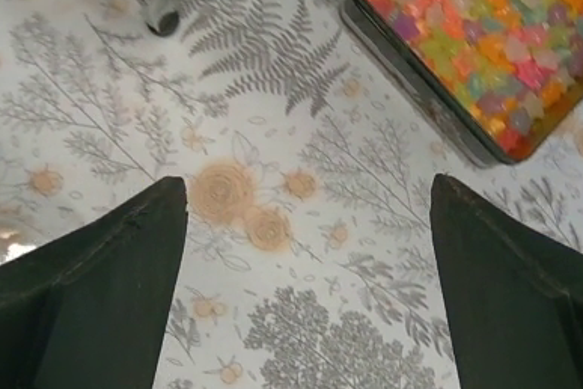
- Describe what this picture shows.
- Two dark gripper fingers reach over a pale surface printed with grey plants and orange flowers, with a container of colourful pieces at the top right.
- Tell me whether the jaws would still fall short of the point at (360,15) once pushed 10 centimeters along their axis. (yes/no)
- yes
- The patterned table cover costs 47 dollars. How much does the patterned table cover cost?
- 47 dollars
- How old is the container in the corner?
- I can't tell its age from the photo.
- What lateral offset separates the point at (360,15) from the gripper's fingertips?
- 3.3 centimeters to the right
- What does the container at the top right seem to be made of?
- Clear glass or plastic
